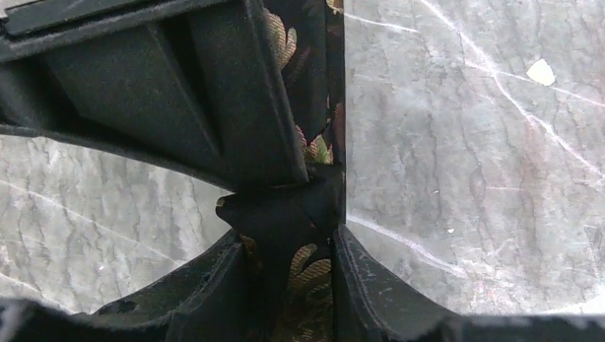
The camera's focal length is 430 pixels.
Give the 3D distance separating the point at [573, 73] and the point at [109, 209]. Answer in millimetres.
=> 187 millimetres
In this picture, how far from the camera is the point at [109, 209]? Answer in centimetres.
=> 17.1 centimetres
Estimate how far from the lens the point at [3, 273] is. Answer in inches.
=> 6.8 inches
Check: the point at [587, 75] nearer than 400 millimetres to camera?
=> Yes
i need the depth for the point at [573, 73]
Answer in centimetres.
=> 15.8 centimetres
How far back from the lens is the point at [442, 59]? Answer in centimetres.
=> 16.4 centimetres
